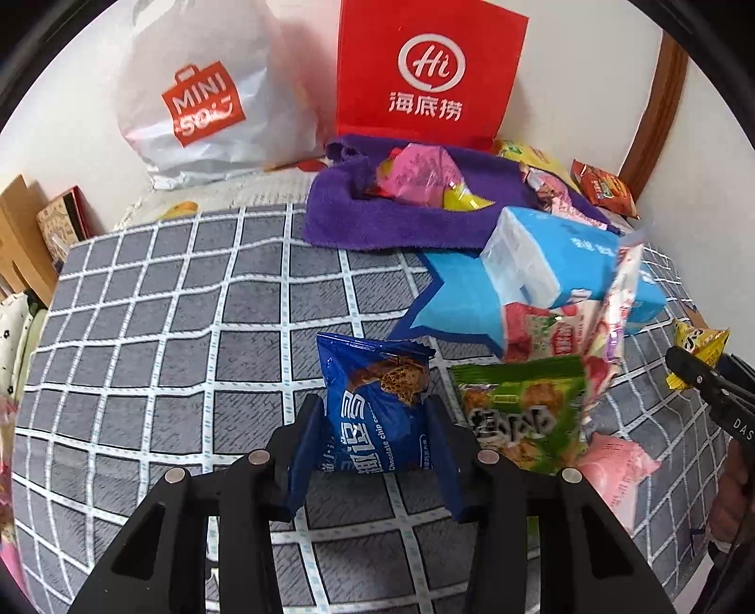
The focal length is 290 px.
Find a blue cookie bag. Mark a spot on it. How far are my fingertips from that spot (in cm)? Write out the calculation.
Where the fingertips would meet: pixel (371, 403), depth: about 13.1 cm
Blue cookie bag: pixel (376, 382), depth: about 11.0 cm
Ahead = object depth - fingertip depth = 11.0 - 13.1 = -2.1 cm
Right of the fingertips: about 0.2 cm
Down from the fingertips: about -1.4 cm
Straight-line distance = sqrt(ahead^2 + right^2 + down^2) = sqrt((-2.1)^2 + 0.2^2 + (-1.4)^2) = 2.5 cm
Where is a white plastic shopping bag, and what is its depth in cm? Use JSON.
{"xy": [239, 105], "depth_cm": 22.3}
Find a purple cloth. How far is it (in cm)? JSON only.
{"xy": [344, 218], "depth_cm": 19.5}
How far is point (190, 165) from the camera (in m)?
0.264
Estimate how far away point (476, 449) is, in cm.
7.8
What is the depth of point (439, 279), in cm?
20.2
